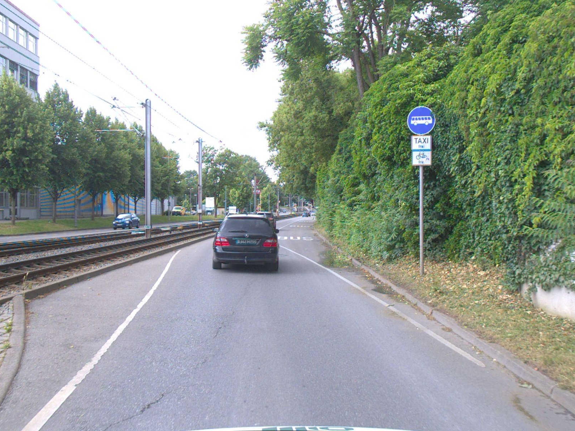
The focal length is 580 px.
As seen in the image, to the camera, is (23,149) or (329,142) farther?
(23,149)

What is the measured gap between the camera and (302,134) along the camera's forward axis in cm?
3405

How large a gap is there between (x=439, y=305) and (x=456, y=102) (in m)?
3.87

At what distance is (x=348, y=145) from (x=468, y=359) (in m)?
20.1

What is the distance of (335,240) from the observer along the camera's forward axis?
27.4 m

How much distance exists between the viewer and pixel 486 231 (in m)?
11.8

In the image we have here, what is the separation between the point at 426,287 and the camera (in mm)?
10901

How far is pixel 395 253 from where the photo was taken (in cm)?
1572

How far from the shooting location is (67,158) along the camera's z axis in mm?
55449

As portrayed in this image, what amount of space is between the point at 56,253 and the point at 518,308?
1625 cm

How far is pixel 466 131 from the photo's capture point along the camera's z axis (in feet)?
35.8

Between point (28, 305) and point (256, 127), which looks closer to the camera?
point (28, 305)

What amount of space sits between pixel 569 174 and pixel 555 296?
199 cm

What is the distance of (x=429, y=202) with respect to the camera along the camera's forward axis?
1319 centimetres

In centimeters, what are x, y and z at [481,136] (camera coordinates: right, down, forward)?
(338, -131, 1017)

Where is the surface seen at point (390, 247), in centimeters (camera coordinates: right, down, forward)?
(281, 83, 1587)

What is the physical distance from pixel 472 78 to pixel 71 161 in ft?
169

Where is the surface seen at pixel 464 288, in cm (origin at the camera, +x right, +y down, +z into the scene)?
(306, 121, 1011)

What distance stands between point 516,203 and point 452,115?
3807 millimetres

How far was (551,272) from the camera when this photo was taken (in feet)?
26.8

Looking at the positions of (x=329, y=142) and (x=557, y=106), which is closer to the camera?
(x=557, y=106)

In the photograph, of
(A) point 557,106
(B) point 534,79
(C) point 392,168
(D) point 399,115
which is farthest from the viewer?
(C) point 392,168

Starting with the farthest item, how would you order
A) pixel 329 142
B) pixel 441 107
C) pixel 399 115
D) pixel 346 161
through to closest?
pixel 329 142, pixel 346 161, pixel 399 115, pixel 441 107
